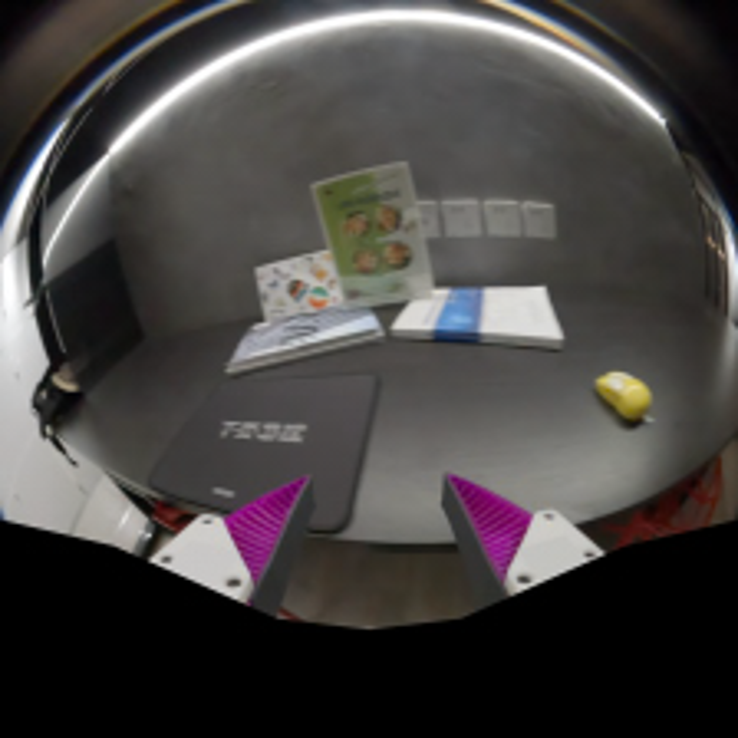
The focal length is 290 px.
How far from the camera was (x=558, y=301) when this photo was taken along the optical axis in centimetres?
56.8

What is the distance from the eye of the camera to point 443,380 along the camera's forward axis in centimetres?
39.0

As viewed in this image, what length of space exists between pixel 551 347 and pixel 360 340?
0.34 meters

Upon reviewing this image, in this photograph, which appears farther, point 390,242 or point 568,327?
point 390,242

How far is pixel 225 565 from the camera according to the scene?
0.07 m

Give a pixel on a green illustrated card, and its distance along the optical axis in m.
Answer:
(367, 238), 0.580 m

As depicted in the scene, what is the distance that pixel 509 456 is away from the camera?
259 mm

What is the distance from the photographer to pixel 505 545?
0.08 metres

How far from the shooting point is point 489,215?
567 millimetres

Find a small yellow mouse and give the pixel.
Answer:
(621,397)

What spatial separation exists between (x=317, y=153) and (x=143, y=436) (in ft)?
2.34

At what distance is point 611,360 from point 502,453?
296 millimetres

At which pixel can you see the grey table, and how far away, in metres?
(495,413), 0.317 metres

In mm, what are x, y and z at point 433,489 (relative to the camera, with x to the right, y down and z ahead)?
(59, 113, 248)

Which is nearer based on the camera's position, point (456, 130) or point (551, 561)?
point (551, 561)

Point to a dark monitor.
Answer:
[87, 314]

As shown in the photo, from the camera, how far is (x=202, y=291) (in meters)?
0.78

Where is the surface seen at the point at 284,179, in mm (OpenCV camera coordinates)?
(-212, -472, 585)

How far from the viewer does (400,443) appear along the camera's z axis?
0.31 metres

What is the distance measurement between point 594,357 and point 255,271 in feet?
2.69

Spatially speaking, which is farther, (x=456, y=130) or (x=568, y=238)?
(x=568, y=238)
